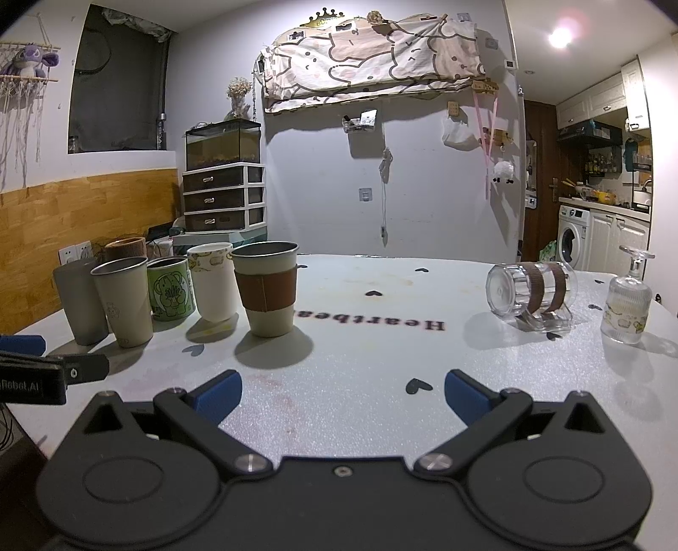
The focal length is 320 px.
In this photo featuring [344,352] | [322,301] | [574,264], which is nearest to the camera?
[344,352]

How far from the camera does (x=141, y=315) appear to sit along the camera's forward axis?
1.090 ft

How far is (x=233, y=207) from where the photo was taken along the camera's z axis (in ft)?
3.912

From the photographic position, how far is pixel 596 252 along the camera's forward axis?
1907 millimetres

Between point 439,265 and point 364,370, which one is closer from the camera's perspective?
point 364,370

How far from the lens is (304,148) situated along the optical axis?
125.7 centimetres

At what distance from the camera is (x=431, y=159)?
1150 mm

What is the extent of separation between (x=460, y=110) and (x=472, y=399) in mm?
1282

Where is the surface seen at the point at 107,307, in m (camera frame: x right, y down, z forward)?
(-0.294, 0.016, 0.306)

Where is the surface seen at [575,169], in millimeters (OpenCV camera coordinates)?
(2480, -1358, 2536)

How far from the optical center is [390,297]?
48.7 centimetres

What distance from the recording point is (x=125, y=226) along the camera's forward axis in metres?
1.137

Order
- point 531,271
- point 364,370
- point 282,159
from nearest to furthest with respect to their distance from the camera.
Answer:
1. point 364,370
2. point 531,271
3. point 282,159

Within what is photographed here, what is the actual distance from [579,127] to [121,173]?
3.457m

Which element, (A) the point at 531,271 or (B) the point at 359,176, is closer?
(A) the point at 531,271

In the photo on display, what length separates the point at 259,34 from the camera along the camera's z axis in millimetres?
1096

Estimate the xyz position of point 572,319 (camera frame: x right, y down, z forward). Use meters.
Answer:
(0.330, 0.036, 0.373)

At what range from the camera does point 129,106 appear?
3.526 ft

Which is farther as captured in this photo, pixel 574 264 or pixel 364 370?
pixel 574 264

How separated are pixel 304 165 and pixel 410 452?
130.0 centimetres

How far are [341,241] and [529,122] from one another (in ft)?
9.076

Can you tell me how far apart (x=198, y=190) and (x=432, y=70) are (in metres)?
1.086

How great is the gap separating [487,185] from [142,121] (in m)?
1.678
